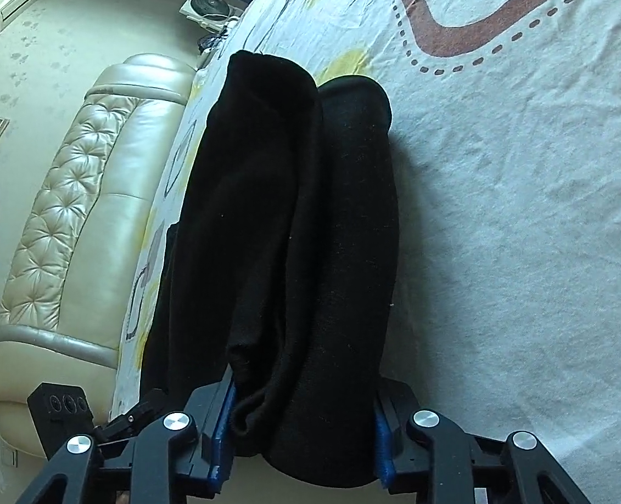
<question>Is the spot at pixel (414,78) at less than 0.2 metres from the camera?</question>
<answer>Yes</answer>
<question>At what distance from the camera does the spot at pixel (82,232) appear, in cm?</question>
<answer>108.1</answer>
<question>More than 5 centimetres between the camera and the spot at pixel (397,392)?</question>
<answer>Yes</answer>
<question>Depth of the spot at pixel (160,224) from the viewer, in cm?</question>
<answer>93.0</answer>
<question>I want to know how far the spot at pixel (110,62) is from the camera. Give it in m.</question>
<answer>1.682</answer>
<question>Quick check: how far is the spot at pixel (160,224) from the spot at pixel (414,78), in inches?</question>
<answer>36.2</answer>
